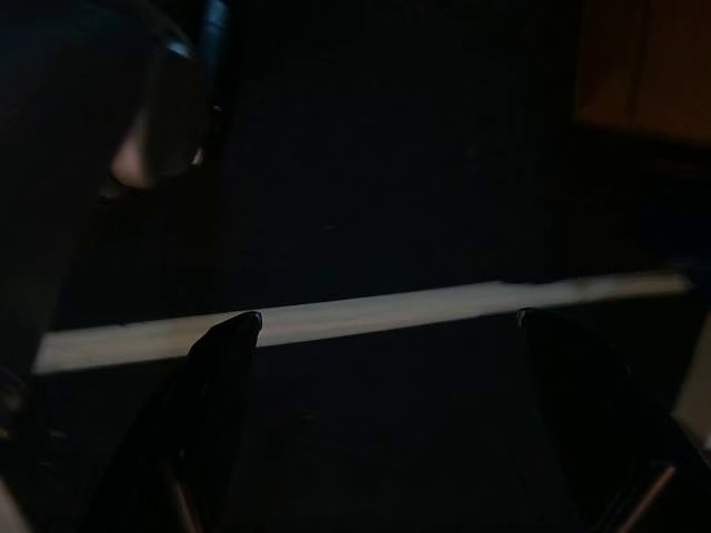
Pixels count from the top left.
range to the pale strip at (367,317) ... 63.6 centimetres.
range to the point at (627,79) ... 46.7 centimetres.
range to the point at (378,268) ... 60.6 centimetres.
range to the point at (168,269) ... 56.2 centimetres.
